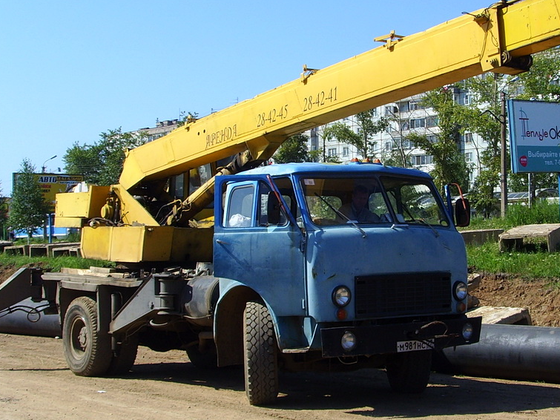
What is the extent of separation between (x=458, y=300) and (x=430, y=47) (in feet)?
8.88

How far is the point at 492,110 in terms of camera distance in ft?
138

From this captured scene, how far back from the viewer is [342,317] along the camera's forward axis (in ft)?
24.3

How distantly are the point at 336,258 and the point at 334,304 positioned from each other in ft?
1.47

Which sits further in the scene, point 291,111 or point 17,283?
point 17,283

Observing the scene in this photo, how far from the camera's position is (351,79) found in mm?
8864

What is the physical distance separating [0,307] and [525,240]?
1135 cm

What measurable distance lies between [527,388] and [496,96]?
3635 centimetres

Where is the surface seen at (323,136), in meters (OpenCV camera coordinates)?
(2.05, -3.46, 35.53)

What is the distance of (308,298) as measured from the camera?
7512mm

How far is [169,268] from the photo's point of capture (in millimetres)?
10304

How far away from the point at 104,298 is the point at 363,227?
4.42 meters

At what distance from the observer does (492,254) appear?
1754 cm

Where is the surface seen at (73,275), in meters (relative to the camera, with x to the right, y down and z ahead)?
(-3.12, 0.99, 11.62)

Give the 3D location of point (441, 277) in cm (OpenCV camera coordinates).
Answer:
(170, 71, 793)

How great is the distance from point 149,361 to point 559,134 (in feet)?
59.3

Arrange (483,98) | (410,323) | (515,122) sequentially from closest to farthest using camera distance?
1. (410,323)
2. (515,122)
3. (483,98)

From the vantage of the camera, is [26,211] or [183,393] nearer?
[183,393]

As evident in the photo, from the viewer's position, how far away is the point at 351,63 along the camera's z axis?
8930 mm

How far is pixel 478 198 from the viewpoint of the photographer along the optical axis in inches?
1788

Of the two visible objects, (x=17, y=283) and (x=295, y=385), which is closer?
(x=295, y=385)

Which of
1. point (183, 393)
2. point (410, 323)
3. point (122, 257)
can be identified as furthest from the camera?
point (122, 257)

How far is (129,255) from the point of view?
10.7m
